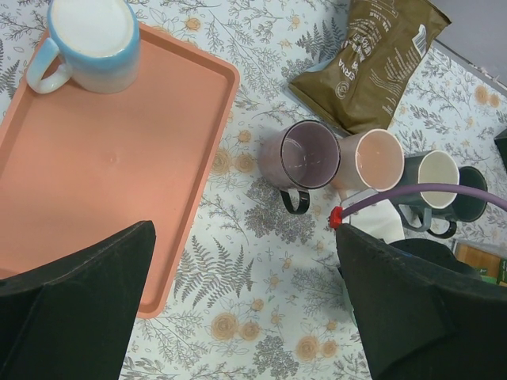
<question>To shove the mug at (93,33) toward the middle of the image, which side of it do you press on, right or left?
a. right
b. left</question>
<answer>b. left</answer>
<question>For the longest reach from an image edge to the mug, should the arm enter from the right or left edge?
a. right
b. left</question>
<answer>a. right</answer>
